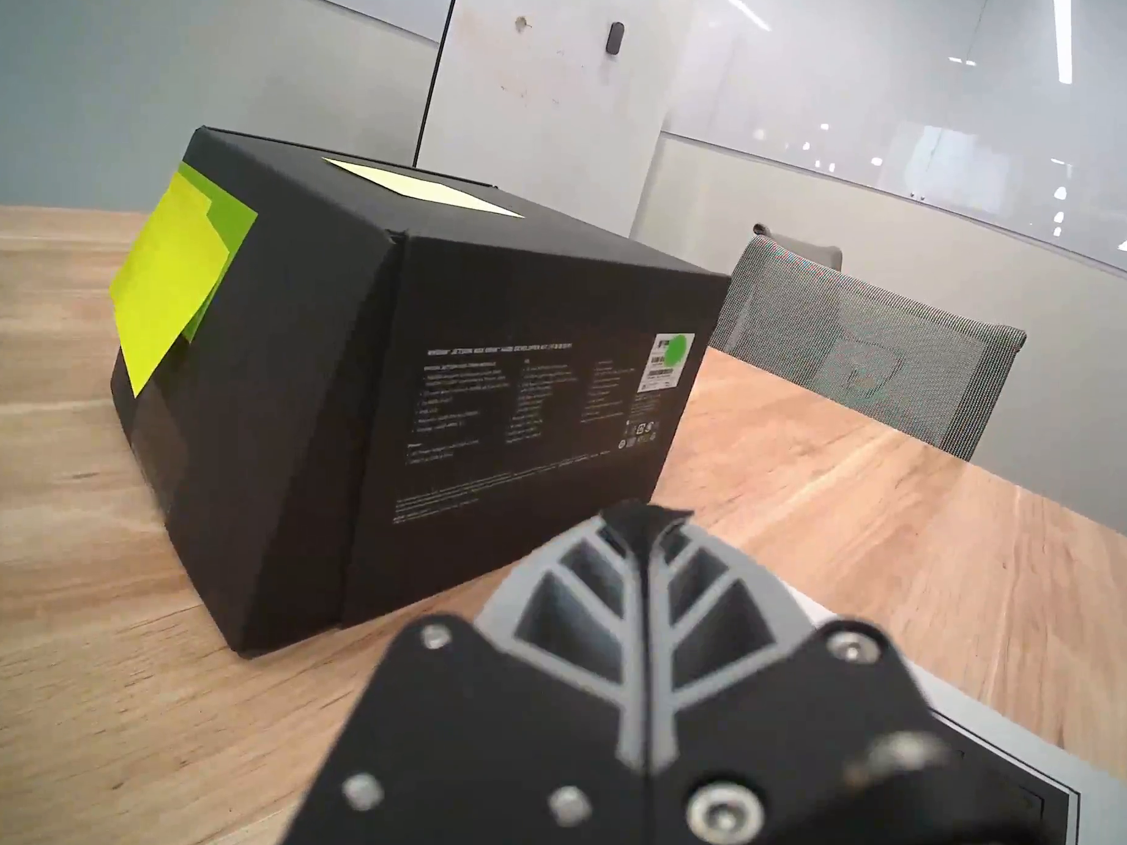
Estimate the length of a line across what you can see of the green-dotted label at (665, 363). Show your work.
Actual size ≈ 3.3 cm
Opposite edges: (656, 390), (676, 333)
Size in the image = √((676 - 656)² + (390 - 333)²) = 60 px
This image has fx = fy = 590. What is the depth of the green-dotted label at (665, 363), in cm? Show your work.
Distance = focal length · actual size / size in the image = 590 · 3.3 / 60 = 32.5 cm
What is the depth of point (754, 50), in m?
2.659
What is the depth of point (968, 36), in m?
2.140
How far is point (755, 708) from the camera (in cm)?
6.3
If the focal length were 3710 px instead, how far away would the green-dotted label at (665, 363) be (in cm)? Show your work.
Distance = focal length · actual size / size in the image = 3710 · 3.3 / 60 = 204.1 cm
